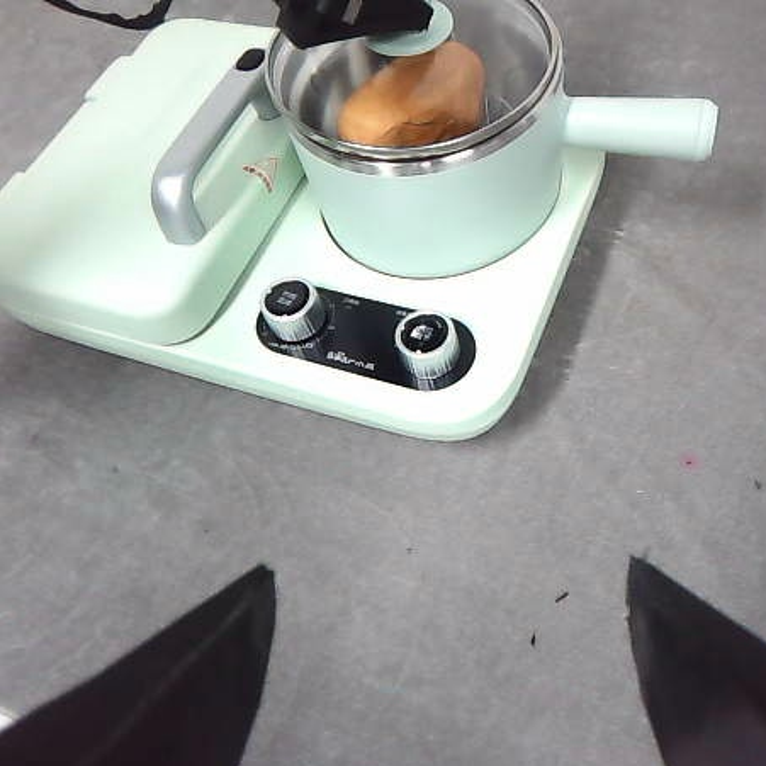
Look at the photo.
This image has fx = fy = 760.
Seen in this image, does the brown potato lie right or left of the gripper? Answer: left
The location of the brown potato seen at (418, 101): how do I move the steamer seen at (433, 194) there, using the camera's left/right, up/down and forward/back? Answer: left 0.9 cm; up 5.5 cm; forward 1.9 cm
